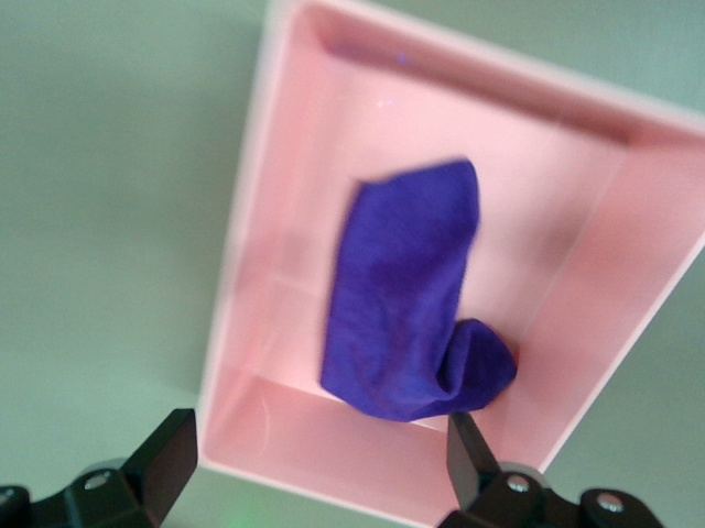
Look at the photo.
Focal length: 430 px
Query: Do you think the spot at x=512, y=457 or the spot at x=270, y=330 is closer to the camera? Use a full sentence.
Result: Checking the spot at x=512, y=457 against the spot at x=270, y=330, the one with less depth is the spot at x=512, y=457.
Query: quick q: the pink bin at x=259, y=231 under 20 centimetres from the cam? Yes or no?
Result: No
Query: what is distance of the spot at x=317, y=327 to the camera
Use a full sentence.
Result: The depth of the spot at x=317, y=327 is 38.0 centimetres.
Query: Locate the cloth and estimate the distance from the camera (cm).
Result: x=408, y=303, 33.0 centimetres
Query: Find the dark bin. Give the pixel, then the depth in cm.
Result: I can't find the dark bin in this picture.
